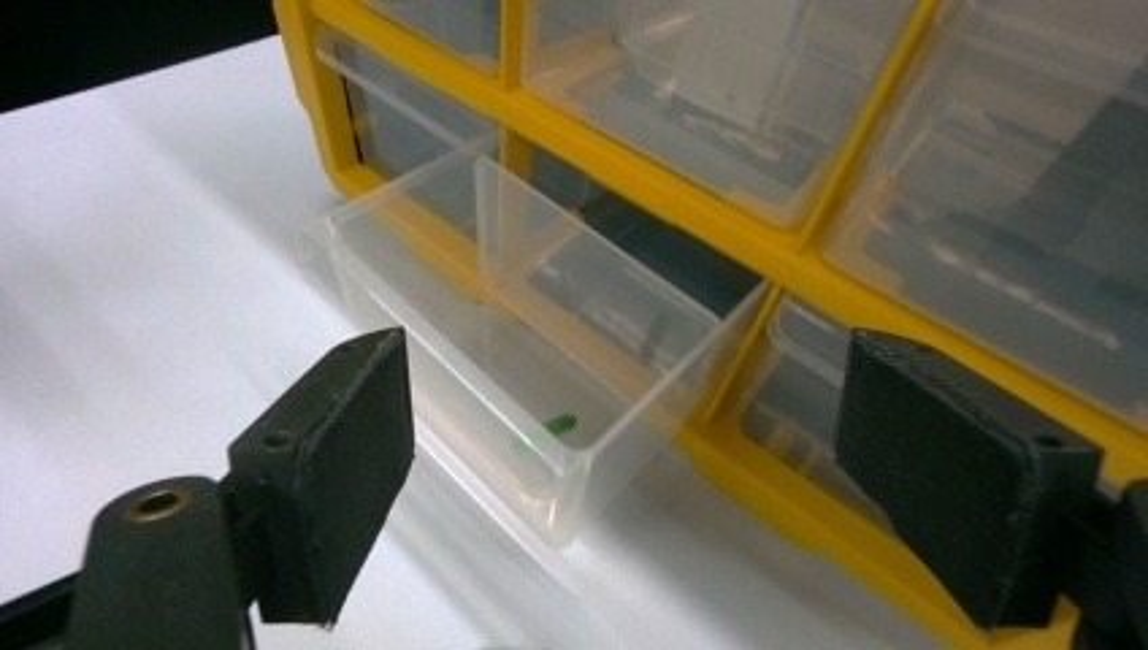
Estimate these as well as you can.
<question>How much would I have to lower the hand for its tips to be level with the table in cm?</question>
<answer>14.3</answer>
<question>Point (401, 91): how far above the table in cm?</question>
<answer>9.8</answer>
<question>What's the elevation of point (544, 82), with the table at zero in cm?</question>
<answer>12.7</answer>
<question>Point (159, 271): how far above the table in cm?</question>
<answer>0.0</answer>
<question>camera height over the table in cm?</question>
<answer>23.2</answer>
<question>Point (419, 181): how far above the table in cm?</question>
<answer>10.0</answer>
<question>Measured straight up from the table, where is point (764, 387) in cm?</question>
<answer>5.5</answer>
